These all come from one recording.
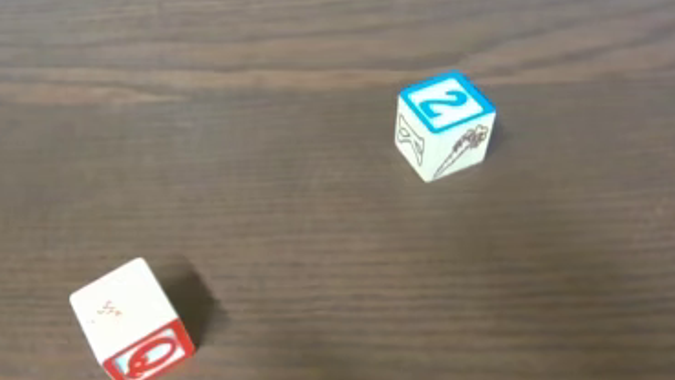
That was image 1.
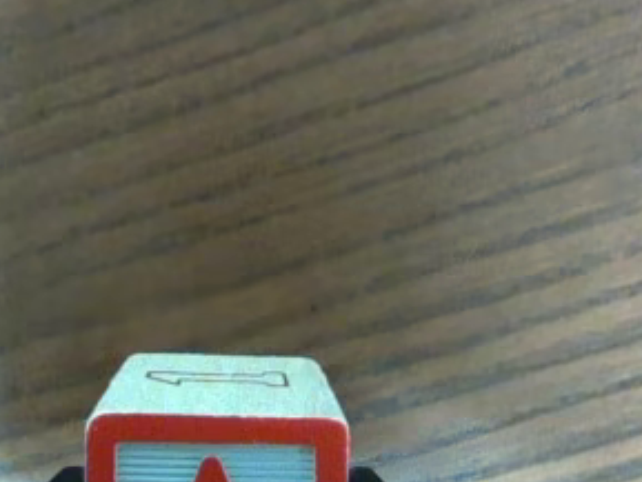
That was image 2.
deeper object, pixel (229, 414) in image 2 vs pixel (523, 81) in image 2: Pixel (523, 81) in image 2.
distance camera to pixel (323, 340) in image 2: 11.3 cm.
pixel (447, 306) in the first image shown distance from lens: 22.8 cm.
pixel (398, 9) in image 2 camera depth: 11.1 cm.
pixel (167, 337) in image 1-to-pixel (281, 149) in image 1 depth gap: 8.1 cm.
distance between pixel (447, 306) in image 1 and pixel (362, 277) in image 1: 3.4 cm.
